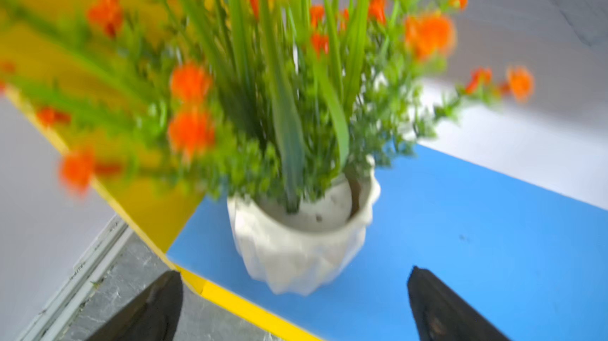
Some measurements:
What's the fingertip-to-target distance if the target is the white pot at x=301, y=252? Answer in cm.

2.3cm

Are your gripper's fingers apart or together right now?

Apart, so it's open

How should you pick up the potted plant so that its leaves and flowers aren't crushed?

Grip the pot, keeping it upright

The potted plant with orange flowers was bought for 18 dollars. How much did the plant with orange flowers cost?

It cost 18 dollars.

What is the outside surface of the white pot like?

Uneven, with molded facets

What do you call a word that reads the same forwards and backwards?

A palindrome

